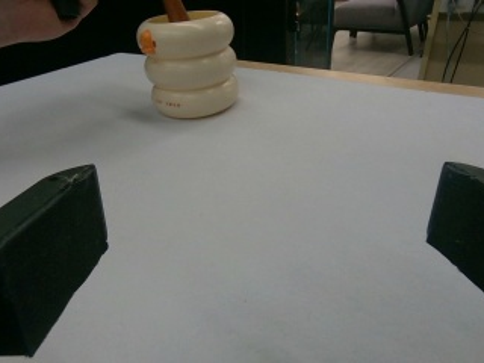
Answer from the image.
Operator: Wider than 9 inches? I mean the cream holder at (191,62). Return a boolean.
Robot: false
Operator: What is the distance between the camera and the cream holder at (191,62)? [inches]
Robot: 13.2
